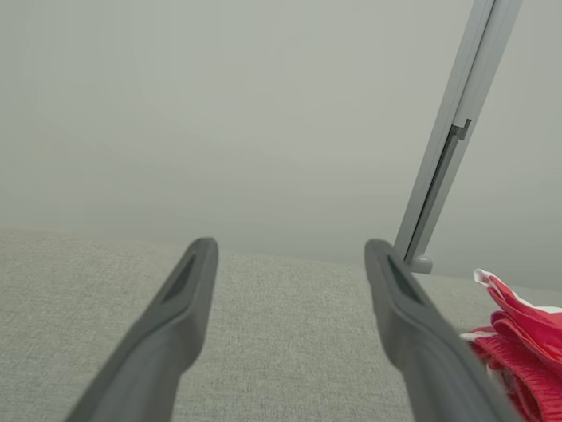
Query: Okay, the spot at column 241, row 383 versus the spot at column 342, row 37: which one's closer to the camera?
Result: The spot at column 241, row 383.
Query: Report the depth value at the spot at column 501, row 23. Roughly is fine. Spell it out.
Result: Fifty-seven centimetres.
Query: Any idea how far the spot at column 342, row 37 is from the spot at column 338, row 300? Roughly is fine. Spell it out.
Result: Forty-two centimetres.
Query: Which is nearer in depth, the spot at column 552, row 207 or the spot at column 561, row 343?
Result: The spot at column 561, row 343.
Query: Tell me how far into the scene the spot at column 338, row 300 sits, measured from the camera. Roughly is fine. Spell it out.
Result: Thirty-six centimetres.
